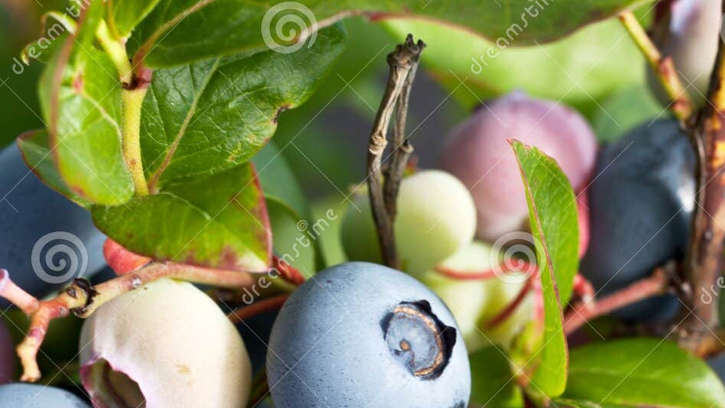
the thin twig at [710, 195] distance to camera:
114mm
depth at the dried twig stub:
113mm
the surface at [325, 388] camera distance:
104mm
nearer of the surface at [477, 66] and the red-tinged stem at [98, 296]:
the red-tinged stem at [98, 296]
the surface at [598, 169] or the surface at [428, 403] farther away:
the surface at [598, 169]
